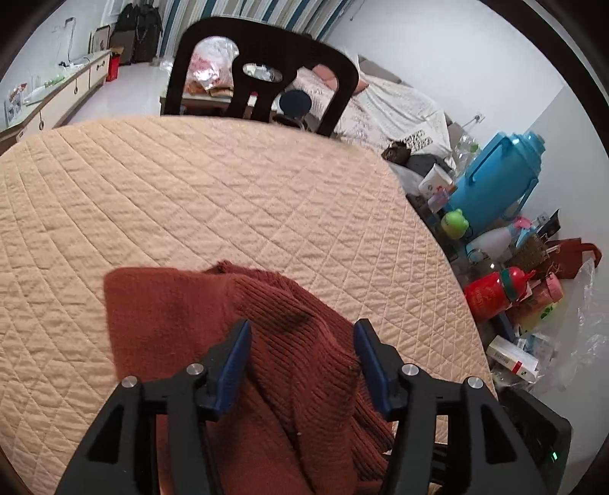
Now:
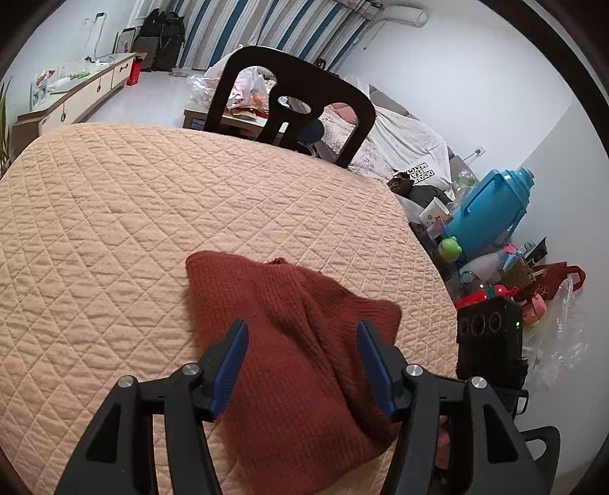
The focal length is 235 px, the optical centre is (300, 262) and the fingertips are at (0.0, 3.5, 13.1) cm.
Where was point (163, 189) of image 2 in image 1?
[97, 193]
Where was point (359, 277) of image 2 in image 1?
[340, 271]
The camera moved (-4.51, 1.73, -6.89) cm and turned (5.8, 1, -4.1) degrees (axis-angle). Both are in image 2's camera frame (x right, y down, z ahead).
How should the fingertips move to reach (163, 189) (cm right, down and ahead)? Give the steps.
Match in image 1: (97, 193)
Lens distortion: too large to triangulate
Depth ~ 24.1 cm
Right of the camera ~ -16.6 cm
Down from the camera ~ -8.8 cm
From the fingertips = (right, down, depth) - fingertips = (-16.6, -8.8, 24.1) - (0.0, 3.5, 13.1) = (-16.6, -12.3, 11.0) cm
Would the fingertips close on that exact spot? no
